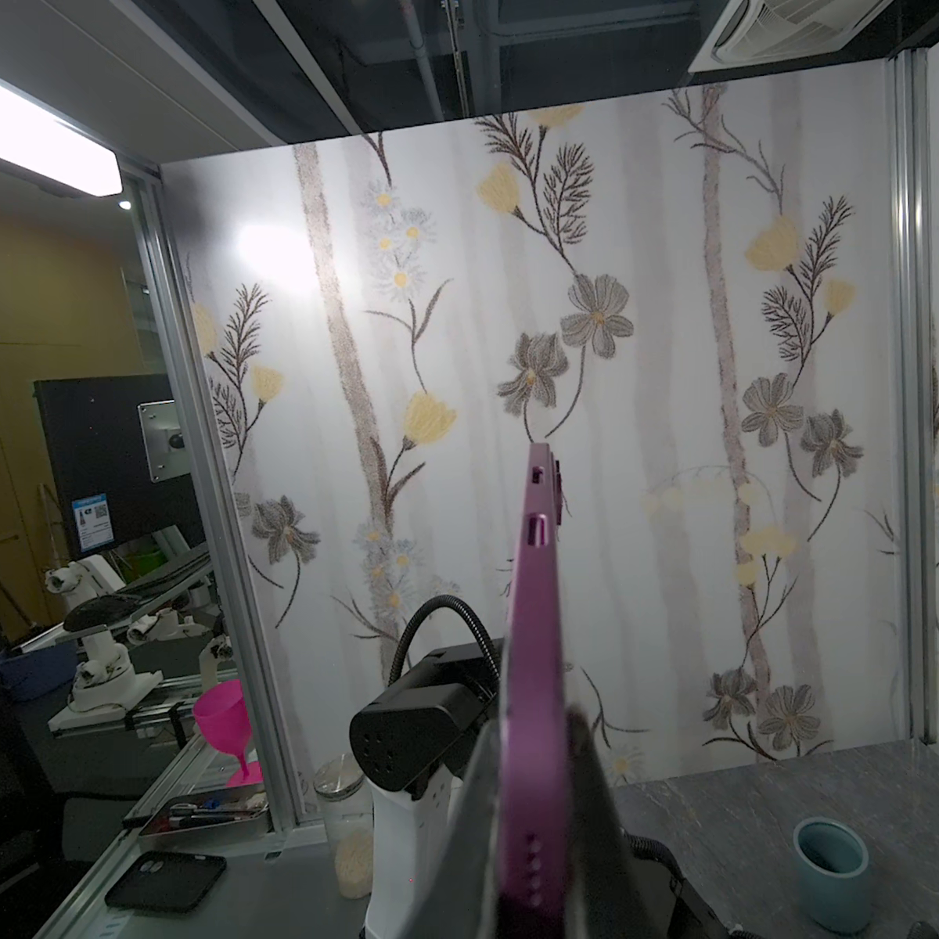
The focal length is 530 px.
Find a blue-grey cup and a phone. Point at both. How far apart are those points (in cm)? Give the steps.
Blue-grey cup: pixel (829, 846), depth ≈ 63.3 cm
Phone: pixel (167, 882), depth ≈ 75.6 cm
Offset across the image ≈ 88.5 cm
Depth offset = 75.6 − 63.3 = 12.3 cm
Distance = √(offset across the image² + depth offset²) = √(88.5² + 12.3²) = 89.4 cm
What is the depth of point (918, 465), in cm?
79.2
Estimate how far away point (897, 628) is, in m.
0.858
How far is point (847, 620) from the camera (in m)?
0.854
